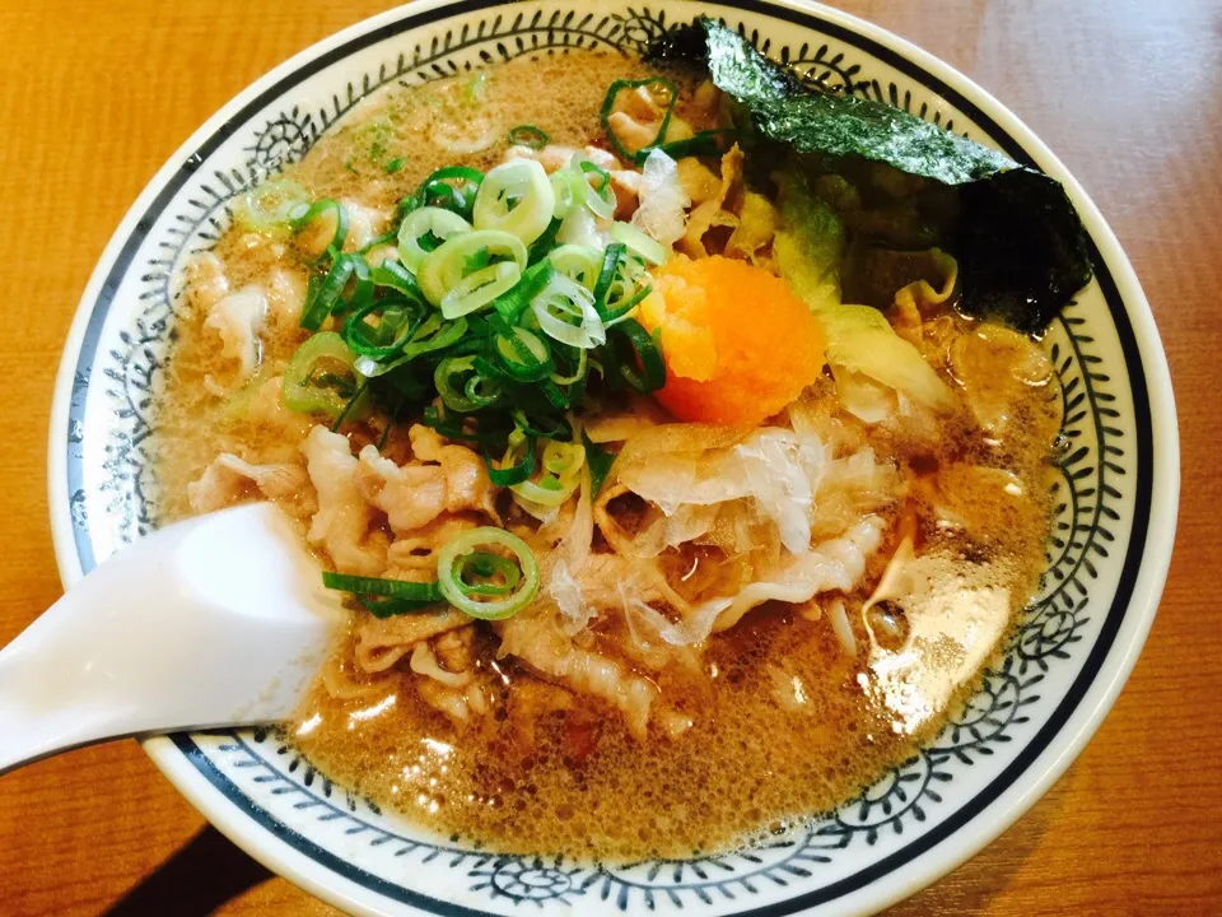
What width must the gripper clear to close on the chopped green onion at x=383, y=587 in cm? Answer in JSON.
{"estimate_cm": 0.6}
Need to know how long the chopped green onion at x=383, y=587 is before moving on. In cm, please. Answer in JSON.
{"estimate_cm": 2.2}
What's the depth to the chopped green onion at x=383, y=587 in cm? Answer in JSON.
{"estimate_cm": 19.8}
